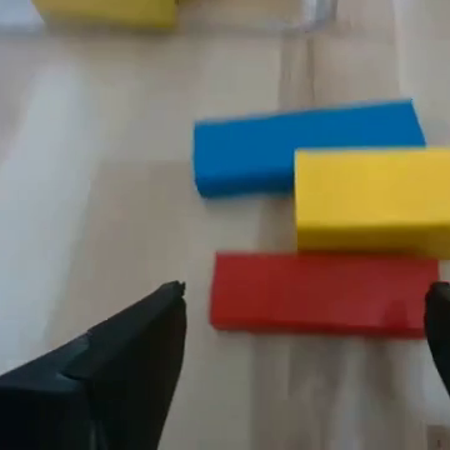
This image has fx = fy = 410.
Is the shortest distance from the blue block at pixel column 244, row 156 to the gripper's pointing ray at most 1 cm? no
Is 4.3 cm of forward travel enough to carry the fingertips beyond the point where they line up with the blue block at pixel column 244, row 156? no
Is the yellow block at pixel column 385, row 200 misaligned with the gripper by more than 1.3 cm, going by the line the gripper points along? yes
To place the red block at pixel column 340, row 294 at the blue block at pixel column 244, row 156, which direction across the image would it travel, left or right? left
